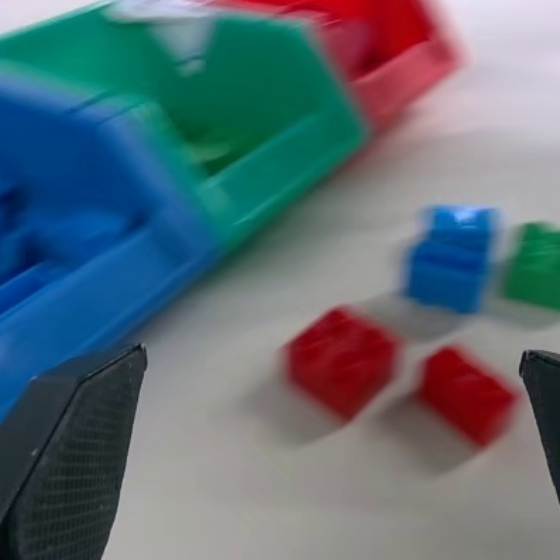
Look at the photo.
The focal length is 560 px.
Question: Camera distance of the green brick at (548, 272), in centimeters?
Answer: around 23.6 centimeters

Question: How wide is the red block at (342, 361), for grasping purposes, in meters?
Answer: around 0.037 meters

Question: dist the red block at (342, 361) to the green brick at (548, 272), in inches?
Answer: around 4.0 inches

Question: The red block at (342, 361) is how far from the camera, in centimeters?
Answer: around 20.8 centimeters

